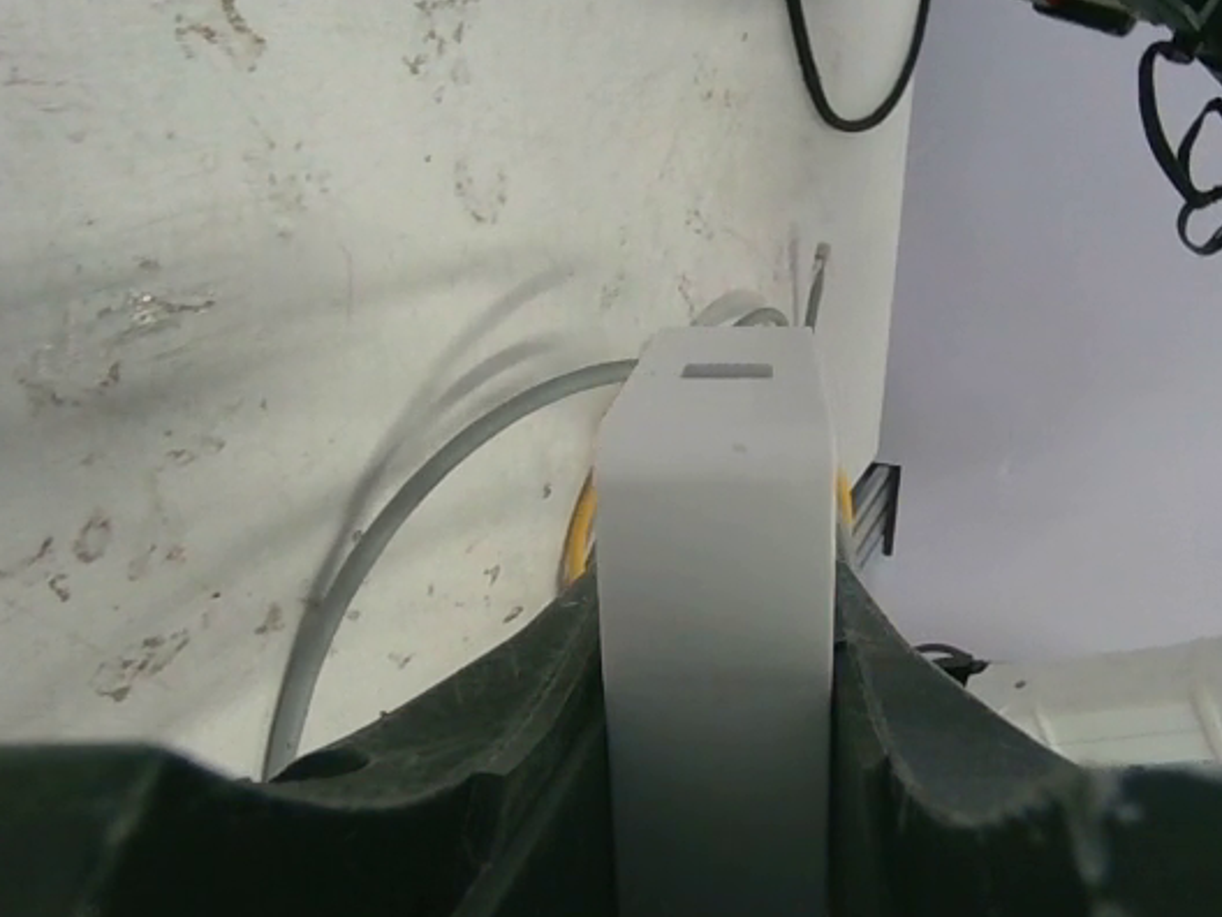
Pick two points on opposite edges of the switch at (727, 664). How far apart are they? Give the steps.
Actual span ≈ 2.2 cm
Edges: (603, 668), (832, 662)
Span in the image = sqrt((832 - 603)^2 + (668 - 662)^2) = 229 px
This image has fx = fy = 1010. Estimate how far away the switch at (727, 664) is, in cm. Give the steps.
Depth = focal length * actual span / span in the image = 1010 * 2.2 / 229 = 9.7 cm
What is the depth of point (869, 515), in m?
0.861
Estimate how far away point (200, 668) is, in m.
0.228
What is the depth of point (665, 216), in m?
0.400
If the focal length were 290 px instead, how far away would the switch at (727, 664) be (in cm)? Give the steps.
Depth = focal length * actual span / span in the image = 290 * 2.2 / 229 = 2.8 cm
